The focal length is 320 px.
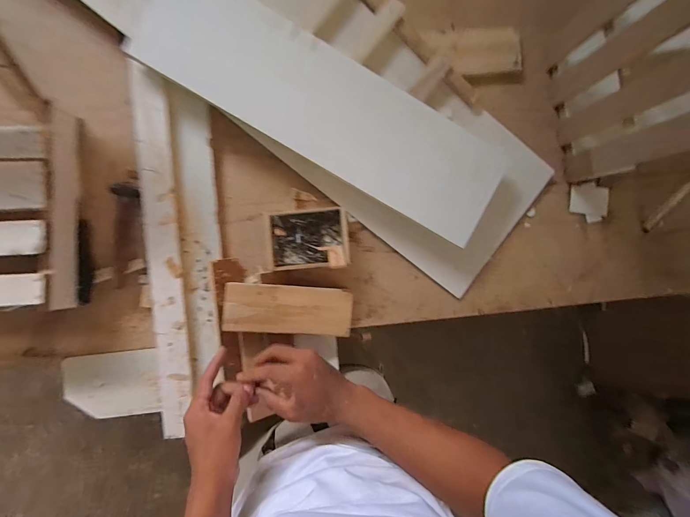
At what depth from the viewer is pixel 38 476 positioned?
1.27 m

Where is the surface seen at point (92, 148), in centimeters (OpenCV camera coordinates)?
(-45.2, -19.6, 56.6)

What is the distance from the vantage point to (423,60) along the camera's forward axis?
0.58 m

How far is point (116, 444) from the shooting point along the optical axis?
1.29m

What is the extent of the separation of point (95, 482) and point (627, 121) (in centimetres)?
203.1

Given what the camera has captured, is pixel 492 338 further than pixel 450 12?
Yes

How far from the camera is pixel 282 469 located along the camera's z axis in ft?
1.43

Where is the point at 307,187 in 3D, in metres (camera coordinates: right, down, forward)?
(-0.070, -0.133, 0.596)

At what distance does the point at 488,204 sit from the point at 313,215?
0.32 metres

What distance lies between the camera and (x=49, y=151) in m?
0.50

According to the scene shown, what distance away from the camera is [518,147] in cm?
58.3

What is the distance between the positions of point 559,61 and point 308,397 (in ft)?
2.48

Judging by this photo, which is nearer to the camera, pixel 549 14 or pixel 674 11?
pixel 674 11

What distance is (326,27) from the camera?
56.6 centimetres

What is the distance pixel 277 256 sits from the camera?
0.58 metres

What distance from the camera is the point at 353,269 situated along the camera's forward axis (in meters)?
0.62

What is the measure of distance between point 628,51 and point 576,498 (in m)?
0.62

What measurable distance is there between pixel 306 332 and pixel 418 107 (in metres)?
0.47

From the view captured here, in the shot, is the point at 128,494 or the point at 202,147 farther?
the point at 128,494

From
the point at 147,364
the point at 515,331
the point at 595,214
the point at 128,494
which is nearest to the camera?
the point at 147,364

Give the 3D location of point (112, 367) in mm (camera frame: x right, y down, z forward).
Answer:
(-423, 199, 575)

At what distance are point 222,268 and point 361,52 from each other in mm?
467

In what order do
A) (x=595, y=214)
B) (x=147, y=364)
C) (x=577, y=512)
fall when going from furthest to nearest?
1. (x=595, y=214)
2. (x=147, y=364)
3. (x=577, y=512)
